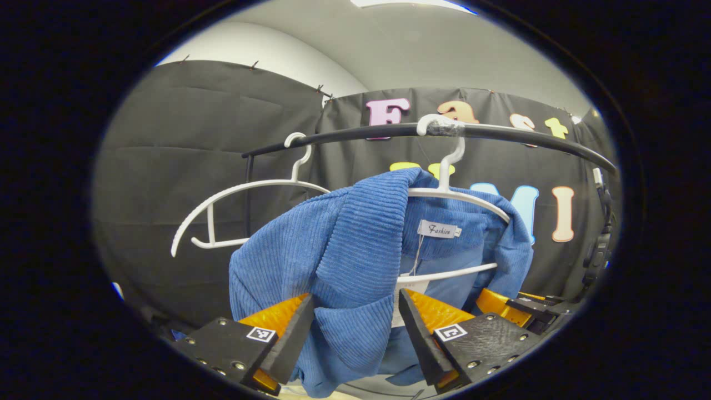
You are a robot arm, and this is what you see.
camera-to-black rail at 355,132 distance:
0.234 metres
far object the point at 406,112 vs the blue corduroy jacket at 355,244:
The point at 406,112
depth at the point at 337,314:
0.132 metres
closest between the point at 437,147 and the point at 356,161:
The point at 437,147
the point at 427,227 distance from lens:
0.185 metres
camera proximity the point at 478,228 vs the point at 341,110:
The point at 478,228
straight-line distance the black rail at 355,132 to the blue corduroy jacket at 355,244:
0.182 metres
